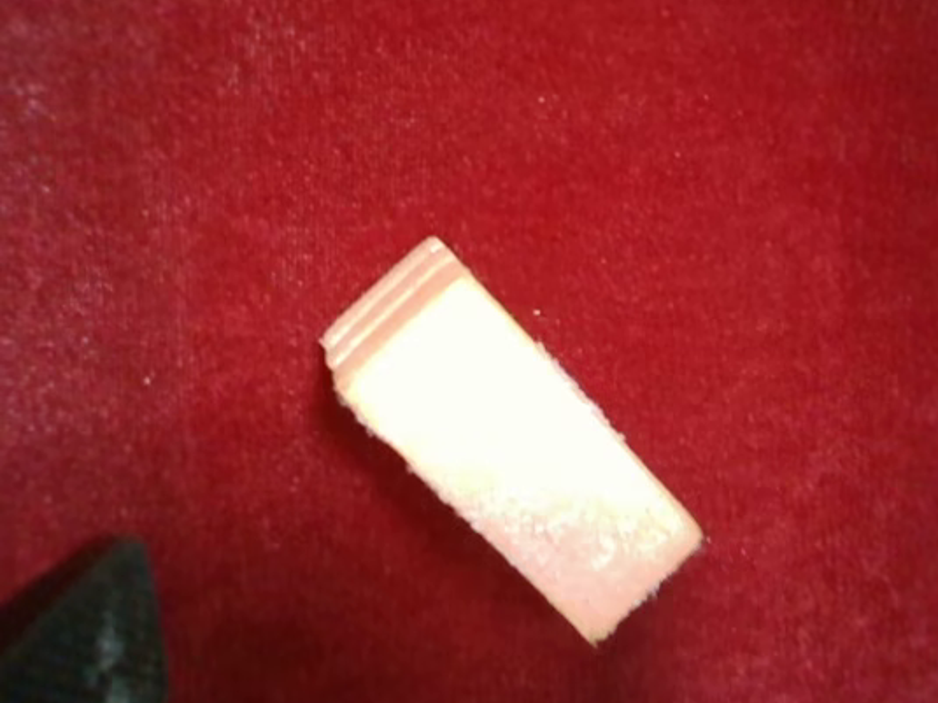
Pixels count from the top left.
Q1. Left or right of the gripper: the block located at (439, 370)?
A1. left

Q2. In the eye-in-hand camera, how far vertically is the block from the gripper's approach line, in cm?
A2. up: 0.3 cm

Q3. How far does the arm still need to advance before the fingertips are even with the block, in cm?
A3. ~4.3 cm

